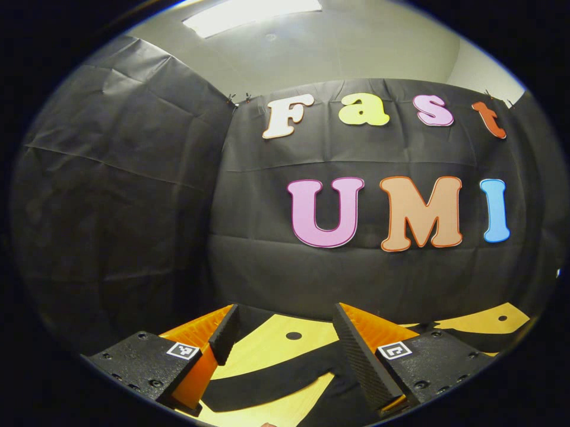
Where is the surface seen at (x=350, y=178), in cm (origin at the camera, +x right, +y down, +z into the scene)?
(23.6, -14.5, 64.0)

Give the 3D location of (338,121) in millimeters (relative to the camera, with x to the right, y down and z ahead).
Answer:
(223, -446, 690)

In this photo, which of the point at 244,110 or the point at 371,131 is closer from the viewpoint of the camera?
the point at 371,131

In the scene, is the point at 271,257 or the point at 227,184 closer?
the point at 271,257

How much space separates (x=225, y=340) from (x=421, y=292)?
66.7cm

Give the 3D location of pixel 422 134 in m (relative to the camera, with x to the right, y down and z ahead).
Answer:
(0.503, -0.332, 0.499)

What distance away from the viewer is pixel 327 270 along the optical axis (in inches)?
24.37

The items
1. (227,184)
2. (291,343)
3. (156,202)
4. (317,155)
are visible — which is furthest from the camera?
(227,184)

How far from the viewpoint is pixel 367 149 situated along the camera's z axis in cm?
61.7

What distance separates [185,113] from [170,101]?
114 mm

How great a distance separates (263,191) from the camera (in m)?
0.80

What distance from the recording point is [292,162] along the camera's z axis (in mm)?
767

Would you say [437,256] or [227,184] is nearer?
[437,256]

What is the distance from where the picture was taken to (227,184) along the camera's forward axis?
0.89m

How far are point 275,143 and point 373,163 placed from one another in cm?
45.4

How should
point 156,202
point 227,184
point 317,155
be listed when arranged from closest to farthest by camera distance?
point 156,202
point 317,155
point 227,184

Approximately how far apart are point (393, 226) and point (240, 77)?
61.31 inches

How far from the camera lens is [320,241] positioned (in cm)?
65.7

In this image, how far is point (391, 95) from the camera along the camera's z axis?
56.4 cm

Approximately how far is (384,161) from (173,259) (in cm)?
90.8

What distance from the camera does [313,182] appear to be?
0.71 m

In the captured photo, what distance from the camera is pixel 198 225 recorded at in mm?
797

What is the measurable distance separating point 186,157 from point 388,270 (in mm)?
933
